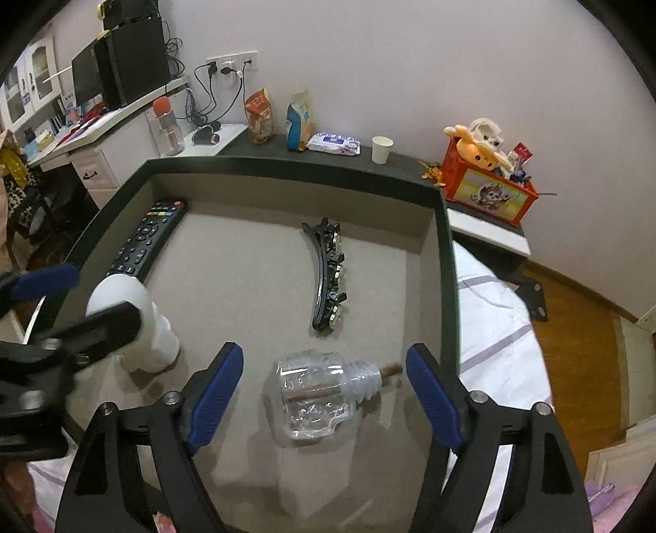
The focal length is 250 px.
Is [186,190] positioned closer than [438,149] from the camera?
Yes

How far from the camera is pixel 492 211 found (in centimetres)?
71.0

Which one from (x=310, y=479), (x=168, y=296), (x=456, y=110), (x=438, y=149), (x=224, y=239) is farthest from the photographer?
(x=438, y=149)

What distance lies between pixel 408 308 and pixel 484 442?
0.13 meters

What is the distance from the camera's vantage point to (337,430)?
0.13 m

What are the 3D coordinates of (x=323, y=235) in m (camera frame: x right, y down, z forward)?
(0.000, -0.035, 0.193)

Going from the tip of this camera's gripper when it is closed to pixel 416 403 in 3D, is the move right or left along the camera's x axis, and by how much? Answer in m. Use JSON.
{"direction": "right", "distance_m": 0.056}

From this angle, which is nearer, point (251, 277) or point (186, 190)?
point (251, 277)

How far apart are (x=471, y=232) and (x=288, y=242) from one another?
2.242 ft

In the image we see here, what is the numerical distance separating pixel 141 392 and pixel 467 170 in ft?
2.85

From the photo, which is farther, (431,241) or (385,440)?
(431,241)

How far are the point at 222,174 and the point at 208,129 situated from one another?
92.0 centimetres

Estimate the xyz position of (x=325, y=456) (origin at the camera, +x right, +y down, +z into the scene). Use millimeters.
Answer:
(1, 101, 121)

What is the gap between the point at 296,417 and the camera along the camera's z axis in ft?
0.38

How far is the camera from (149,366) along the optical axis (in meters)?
0.13

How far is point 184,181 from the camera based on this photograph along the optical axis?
0.677ft

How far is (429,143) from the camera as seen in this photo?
32.09 inches

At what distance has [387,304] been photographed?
6.92 inches

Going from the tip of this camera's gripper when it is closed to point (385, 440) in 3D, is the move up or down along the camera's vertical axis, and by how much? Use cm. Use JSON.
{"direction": "down", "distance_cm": 5.8}

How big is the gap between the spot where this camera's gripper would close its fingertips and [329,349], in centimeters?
2.9

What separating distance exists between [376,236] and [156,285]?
0.621ft

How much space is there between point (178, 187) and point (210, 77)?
38.49 inches

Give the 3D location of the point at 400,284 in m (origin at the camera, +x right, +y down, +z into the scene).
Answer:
(0.058, 0.003, 0.185)

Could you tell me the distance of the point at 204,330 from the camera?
0.16 m

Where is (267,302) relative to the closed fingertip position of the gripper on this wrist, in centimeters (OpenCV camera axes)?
(-4.0, -2.2, 4.4)

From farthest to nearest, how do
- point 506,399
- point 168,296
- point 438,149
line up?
point 438,149
point 168,296
point 506,399

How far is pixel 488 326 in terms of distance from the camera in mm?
166
